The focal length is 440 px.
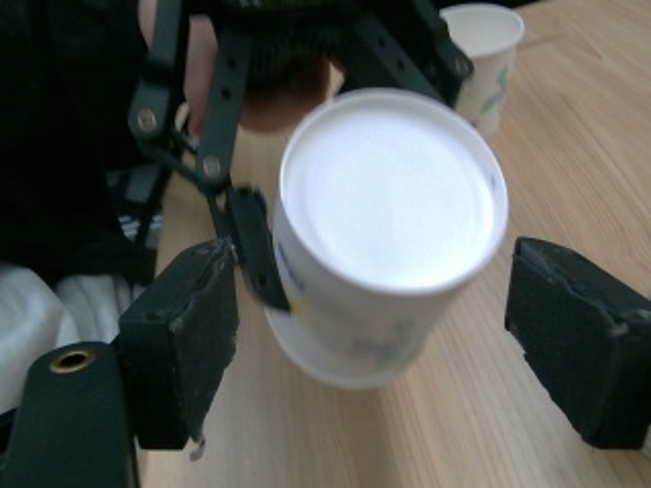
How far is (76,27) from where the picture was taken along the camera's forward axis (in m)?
0.26

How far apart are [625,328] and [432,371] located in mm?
187

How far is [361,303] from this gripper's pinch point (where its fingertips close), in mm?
9

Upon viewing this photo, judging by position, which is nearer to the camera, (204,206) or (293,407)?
(293,407)

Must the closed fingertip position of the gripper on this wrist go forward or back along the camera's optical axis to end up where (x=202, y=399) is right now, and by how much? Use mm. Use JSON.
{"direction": "back", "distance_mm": 37}

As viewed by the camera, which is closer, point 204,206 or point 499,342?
point 499,342

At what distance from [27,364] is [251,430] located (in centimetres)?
12.9

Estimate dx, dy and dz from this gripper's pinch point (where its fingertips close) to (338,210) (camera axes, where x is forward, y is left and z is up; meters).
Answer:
(0.001, 0.008, 0.015)

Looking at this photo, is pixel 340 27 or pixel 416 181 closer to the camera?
pixel 416 181

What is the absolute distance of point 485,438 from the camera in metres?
0.21

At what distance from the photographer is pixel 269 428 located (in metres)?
0.24

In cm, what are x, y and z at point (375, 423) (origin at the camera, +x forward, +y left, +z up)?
(22.9, -2.6, -9.4)

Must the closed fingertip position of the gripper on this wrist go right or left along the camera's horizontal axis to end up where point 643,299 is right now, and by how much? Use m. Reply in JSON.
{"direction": "right", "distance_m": 0.038}

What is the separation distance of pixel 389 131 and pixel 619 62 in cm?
36.6

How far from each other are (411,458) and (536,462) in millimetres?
57

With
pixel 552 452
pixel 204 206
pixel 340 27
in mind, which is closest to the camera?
pixel 340 27

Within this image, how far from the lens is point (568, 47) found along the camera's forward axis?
400 millimetres

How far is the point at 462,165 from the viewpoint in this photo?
0.12 m

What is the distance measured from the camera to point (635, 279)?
247 mm

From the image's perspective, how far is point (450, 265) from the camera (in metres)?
0.11

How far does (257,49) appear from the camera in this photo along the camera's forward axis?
0.15m

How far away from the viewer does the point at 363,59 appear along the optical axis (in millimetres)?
163

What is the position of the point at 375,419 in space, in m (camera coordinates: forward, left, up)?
(0.230, -0.026, -0.092)

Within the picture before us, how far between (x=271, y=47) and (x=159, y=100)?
4.3 cm

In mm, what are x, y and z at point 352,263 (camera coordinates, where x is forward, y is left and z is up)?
(107, -7, -5)

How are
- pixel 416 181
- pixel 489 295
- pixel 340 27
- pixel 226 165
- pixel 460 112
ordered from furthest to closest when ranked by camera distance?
pixel 460 112 → pixel 489 295 → pixel 340 27 → pixel 226 165 → pixel 416 181

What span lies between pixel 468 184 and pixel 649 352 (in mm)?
63
